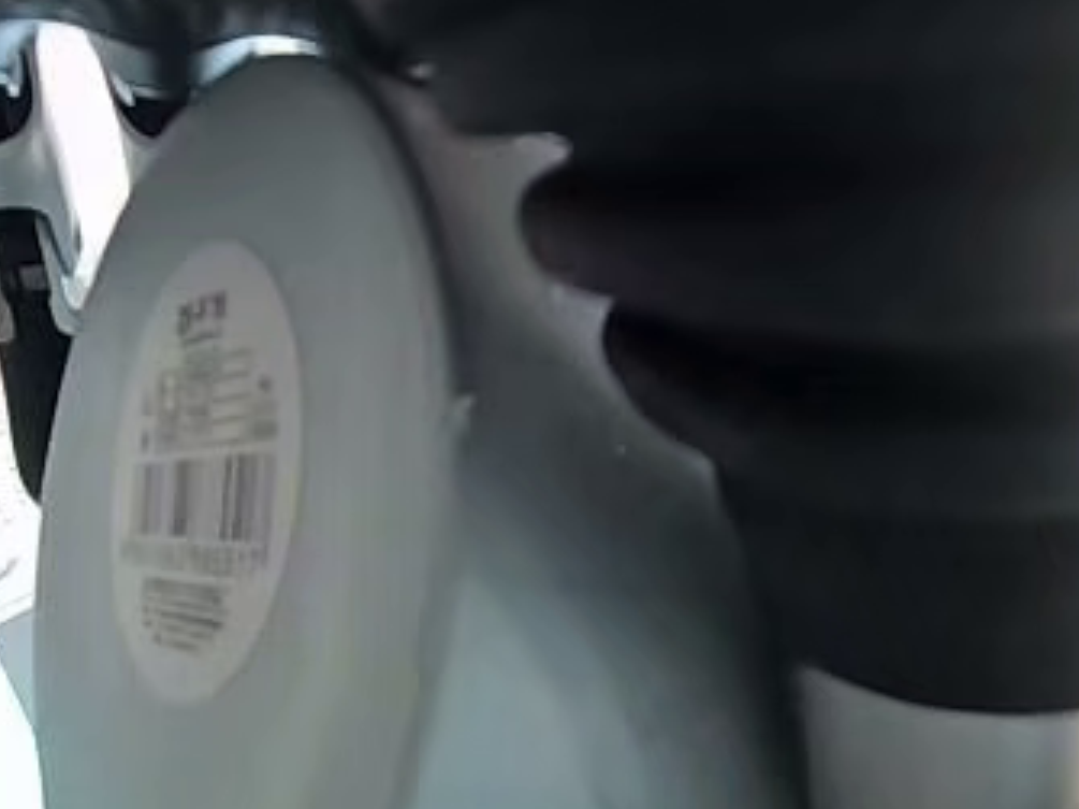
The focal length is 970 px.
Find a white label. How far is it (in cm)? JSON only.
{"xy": [214, 414], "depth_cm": 8.4}
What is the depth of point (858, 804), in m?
0.075
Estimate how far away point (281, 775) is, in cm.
7.2
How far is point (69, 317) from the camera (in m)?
0.135
